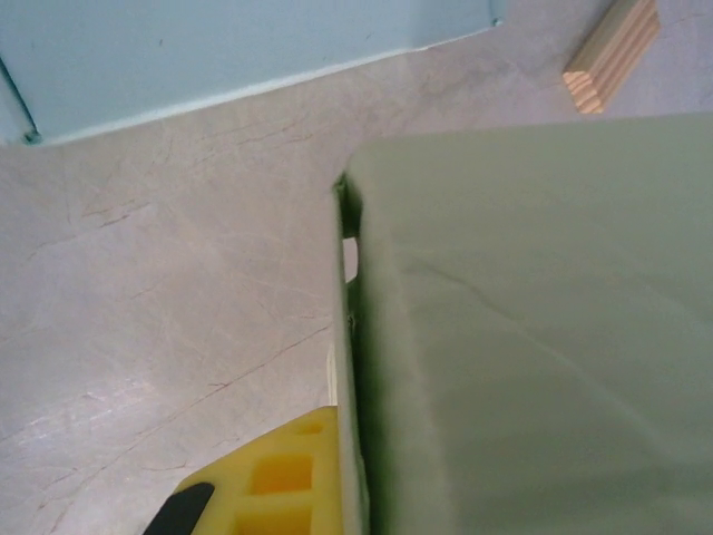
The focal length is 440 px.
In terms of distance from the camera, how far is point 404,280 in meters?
0.066

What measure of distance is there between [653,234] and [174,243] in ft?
0.467

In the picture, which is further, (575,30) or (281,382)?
(575,30)

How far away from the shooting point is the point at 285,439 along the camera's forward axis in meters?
0.076

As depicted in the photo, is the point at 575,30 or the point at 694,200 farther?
the point at 575,30

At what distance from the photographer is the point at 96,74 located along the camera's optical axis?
98 millimetres

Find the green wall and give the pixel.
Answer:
[524,334]

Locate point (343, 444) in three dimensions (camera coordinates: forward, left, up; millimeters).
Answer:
(72, 1, -29)

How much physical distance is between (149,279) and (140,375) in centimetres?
3.8

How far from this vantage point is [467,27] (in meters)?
0.144

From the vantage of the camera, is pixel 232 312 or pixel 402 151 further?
pixel 232 312

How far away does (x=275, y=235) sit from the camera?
176 millimetres

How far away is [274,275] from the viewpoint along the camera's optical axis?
181mm

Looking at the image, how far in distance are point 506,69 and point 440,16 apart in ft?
0.291

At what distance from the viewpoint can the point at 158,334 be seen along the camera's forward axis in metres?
0.164

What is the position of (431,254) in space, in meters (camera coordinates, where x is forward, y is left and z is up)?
(0.068, -0.013, 0.002)

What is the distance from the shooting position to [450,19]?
0.140 metres

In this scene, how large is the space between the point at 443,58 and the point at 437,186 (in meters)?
0.142
